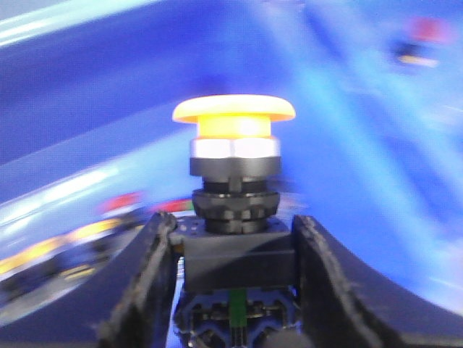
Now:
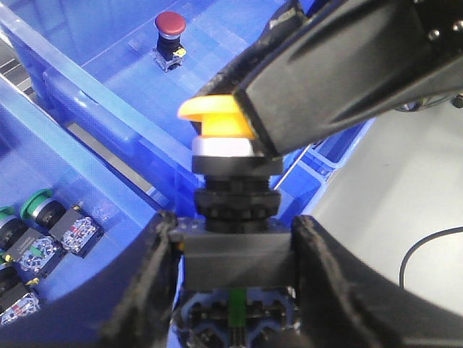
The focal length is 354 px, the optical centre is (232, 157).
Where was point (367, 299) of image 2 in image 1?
on the gripper
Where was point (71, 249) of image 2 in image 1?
hidden
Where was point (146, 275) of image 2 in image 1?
on the gripper
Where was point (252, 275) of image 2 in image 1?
moved
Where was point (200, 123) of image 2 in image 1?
moved
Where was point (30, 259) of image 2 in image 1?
hidden
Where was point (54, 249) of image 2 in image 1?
hidden
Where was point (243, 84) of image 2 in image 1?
moved
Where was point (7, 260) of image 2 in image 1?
hidden
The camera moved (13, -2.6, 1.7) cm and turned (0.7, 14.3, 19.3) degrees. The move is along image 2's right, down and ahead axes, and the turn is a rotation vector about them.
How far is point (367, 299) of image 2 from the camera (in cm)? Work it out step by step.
In image 1: it moves with the camera, so can't triangulate
Estimated depth ~ 7.0 cm
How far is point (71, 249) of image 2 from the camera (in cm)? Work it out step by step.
In image 1: hidden, so can't triangulate
Estimated depth ~ 35.4 cm
